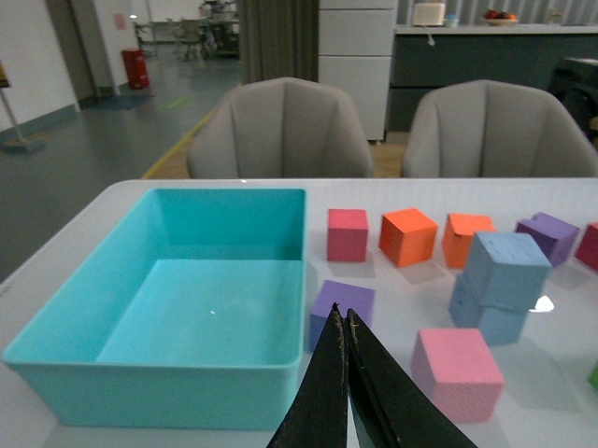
(1) From where this photo was taken, how far away is the stacked blue blocks @ column 505, row 268? Use a full sentence.
Solution: Seen from the camera, the stacked blue blocks @ column 505, row 268 lies at a depth of 0.364 m.
(2) From where this photo was taken, how far away is the surface at column 120, row 310? Use a full sentence.
Solution: Seen from the camera, the surface at column 120, row 310 lies at a depth of 0.454 m.
(3) From where this photo was taken, how far away is the surface at column 80, row 278? Use a full sentence.
Solution: Seen from the camera, the surface at column 80, row 278 lies at a depth of 0.376 m.
(4) From where this photo was taken, how far away is the surface at column 254, row 142? Use a full sentence.
Solution: Seen from the camera, the surface at column 254, row 142 lies at a depth of 1.000 m.
